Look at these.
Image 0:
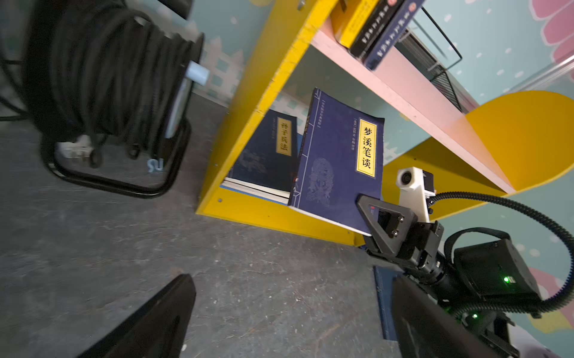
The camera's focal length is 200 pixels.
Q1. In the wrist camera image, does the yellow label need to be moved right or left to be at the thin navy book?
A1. left

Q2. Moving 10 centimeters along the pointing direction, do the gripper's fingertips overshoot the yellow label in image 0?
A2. no

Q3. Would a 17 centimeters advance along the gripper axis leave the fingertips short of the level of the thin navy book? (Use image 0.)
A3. yes

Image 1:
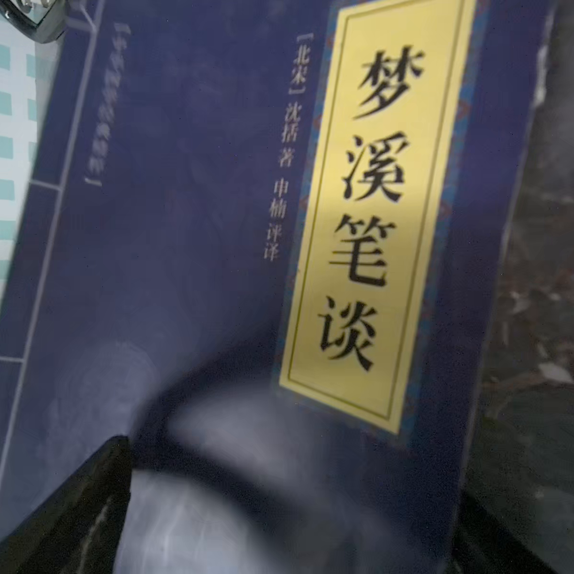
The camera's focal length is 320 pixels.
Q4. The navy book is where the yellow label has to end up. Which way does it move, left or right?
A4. left

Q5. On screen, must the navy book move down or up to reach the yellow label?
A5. up

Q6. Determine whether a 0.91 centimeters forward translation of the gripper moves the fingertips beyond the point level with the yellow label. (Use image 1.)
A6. no

